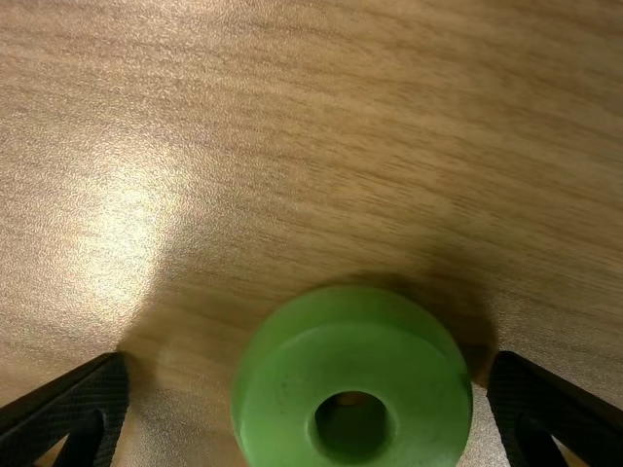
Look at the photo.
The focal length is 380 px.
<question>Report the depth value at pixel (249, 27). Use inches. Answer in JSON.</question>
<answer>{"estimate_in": 3.0}</answer>
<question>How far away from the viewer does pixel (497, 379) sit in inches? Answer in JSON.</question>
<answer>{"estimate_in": 3.3}</answer>
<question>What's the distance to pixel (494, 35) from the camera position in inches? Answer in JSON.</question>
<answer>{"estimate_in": 3.0}</answer>
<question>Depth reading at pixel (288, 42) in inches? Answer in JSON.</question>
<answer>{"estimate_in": 3.1}</answer>
